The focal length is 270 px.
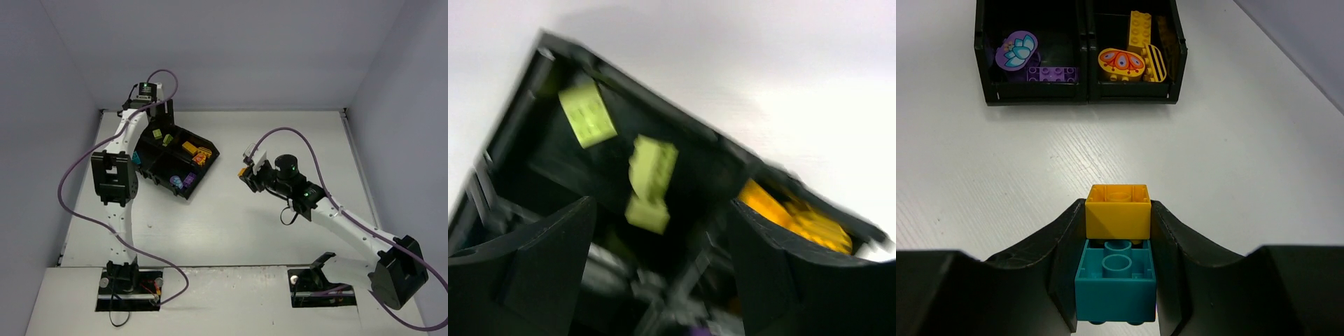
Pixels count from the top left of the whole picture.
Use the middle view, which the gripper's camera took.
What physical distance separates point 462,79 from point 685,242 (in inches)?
9.18

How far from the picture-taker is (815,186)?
27.8 cm

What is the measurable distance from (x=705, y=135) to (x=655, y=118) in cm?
8.1

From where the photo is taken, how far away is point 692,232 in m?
0.231

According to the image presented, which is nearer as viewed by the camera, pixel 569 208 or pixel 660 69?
pixel 569 208

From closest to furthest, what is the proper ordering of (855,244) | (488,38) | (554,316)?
1. (554,316)
2. (488,38)
3. (855,244)

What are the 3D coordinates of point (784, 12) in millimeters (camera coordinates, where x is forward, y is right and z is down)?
(242, 103, -143)

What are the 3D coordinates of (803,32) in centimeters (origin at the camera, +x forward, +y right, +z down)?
(24.8, 12.3, -12.8)

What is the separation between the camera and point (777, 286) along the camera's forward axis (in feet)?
0.255

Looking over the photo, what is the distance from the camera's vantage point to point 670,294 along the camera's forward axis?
19.2 cm

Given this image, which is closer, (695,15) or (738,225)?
(738,225)

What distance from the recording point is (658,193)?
0.775 ft

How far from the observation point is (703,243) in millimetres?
187

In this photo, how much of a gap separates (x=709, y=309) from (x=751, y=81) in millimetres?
197

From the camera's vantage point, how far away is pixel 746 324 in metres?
0.109

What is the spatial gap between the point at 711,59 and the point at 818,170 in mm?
155

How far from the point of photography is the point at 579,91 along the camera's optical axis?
222 millimetres
